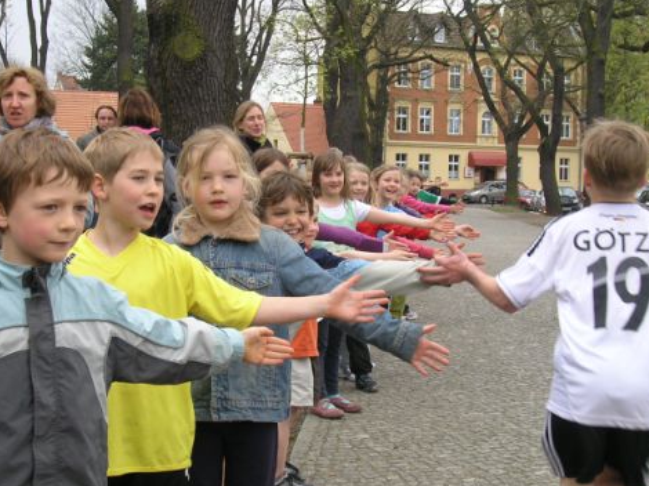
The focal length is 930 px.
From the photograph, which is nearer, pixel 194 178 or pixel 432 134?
pixel 194 178

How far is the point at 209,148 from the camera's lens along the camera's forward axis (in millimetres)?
3521

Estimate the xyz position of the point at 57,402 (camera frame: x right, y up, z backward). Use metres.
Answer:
(-0.66, -0.40, -2.27)

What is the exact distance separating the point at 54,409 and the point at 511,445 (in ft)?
14.8

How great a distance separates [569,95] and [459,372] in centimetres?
4836

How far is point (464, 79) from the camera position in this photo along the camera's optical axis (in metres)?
74.5

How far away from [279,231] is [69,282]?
1.29 meters

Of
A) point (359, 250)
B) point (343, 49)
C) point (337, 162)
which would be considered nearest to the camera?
point (359, 250)

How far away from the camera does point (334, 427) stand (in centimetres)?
680

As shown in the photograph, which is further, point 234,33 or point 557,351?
point 234,33

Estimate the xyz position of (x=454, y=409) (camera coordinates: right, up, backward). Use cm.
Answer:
(103, -131, -735)

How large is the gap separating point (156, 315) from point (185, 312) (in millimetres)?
482

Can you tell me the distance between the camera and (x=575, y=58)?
39945mm

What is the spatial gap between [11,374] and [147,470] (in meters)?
0.88

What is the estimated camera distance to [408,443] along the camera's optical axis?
6.32m

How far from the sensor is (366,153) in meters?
25.9

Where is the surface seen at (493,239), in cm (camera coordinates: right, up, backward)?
(460, 9, -2556)

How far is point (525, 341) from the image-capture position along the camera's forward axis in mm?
10557

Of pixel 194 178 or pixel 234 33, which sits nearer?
pixel 194 178

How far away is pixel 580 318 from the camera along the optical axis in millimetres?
3426

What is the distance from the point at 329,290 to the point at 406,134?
7320 centimetres

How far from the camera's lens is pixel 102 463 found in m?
2.40

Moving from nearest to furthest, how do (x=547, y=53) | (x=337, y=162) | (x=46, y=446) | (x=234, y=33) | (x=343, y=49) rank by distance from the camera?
(x=46, y=446) → (x=337, y=162) → (x=234, y=33) → (x=343, y=49) → (x=547, y=53)
